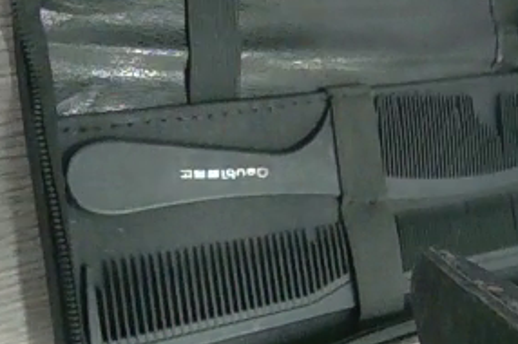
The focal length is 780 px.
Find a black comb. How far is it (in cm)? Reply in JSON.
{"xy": [178, 299], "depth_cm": 23.2}
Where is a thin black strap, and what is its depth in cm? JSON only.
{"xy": [211, 6], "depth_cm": 24.1}
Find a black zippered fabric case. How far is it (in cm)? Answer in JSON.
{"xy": [279, 78], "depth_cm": 25.8}
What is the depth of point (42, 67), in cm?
21.5
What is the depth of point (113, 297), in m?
0.222
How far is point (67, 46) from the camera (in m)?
0.219
